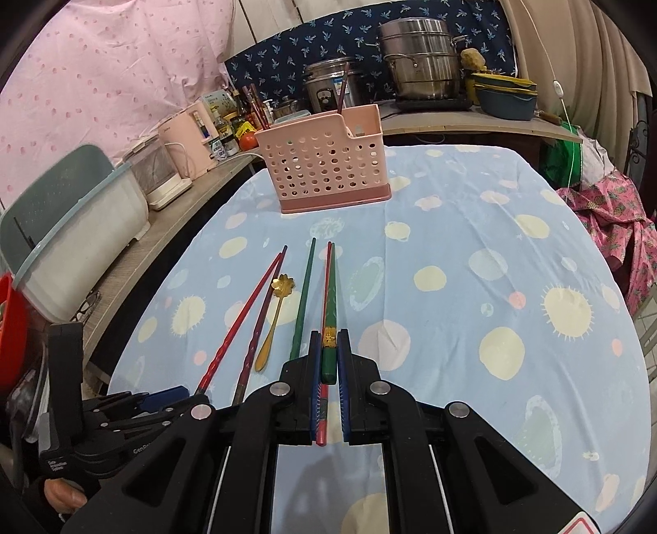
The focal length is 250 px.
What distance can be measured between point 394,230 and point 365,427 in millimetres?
280

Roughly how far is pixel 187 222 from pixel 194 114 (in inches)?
17.15

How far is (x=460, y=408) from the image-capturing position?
0.203ft

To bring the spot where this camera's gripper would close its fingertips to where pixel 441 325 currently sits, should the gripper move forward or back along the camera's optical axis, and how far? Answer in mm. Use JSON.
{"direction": "forward", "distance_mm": 79}

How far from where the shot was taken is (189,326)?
0.288m

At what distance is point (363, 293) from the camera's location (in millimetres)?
257

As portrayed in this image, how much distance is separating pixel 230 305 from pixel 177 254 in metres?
0.280

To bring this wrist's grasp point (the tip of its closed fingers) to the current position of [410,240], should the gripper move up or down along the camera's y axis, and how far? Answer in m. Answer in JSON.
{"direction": "up", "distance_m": 0.080}

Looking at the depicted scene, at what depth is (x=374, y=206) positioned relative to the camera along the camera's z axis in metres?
0.363

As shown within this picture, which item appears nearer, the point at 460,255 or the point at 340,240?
the point at 460,255

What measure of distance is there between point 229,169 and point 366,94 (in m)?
0.655

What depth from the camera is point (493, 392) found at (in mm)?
151

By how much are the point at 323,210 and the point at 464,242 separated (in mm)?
218

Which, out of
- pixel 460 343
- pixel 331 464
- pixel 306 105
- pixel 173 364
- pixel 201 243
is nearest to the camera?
pixel 331 464

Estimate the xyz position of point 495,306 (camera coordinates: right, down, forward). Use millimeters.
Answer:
(154, 28, 201)

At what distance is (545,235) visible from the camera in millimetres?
237

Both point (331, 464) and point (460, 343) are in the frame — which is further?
point (460, 343)

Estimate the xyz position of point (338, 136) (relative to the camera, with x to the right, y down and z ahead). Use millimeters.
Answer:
(12, -193, 314)

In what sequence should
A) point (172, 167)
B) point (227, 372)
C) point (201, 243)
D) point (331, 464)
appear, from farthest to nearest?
point (172, 167) > point (201, 243) > point (227, 372) > point (331, 464)

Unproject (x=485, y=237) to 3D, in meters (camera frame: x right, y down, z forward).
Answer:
(0.187, -0.047, 0.264)

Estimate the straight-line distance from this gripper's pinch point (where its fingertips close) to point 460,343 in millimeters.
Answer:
126

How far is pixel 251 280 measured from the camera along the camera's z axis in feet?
1.049

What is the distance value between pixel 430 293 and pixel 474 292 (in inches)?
1.82

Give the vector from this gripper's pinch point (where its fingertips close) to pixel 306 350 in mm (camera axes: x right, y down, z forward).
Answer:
(-24, 32, 99)

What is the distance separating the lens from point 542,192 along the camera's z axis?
0.976 feet

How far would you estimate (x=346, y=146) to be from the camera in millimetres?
324
